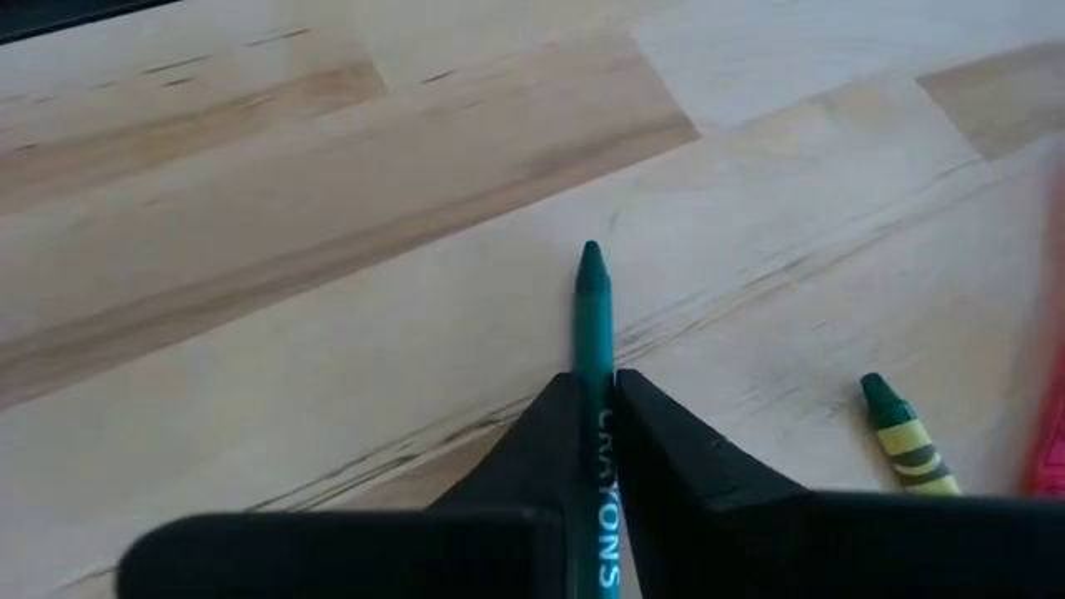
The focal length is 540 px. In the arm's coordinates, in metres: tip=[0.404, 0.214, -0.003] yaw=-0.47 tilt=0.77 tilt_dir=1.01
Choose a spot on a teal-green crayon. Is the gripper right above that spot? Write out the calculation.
Teal-green crayon: pixel (593, 316)
Where the gripper would land: (589, 397)
Offset right in the image ≈ 0.001 m
Offset up in the image ≈ 0.016 m
Image right, in the arm's axes = (cos(yaw), sin(yaw)) = (cos(-0.47), sin(-0.47)) = (0.892, -0.453)
Image up, in the arm's axes = (-sin(yaw), cos(yaw)) = (0.453, 0.892)
Move = offset right × image right + offset up × image up = 0.001 × (0.892, -0.453) + 0.016 × (0.453, 0.892) = (0.008, 0.014) m
Target = tip + move = (0.404, 0.214) + (0.008, 0.014) = (0.412, 0.228) m
Length of the move = √(0.008² + 0.014²) = 0.016 m
Lined up (within 0.02 m)? 0.016 < 0.02, so yes
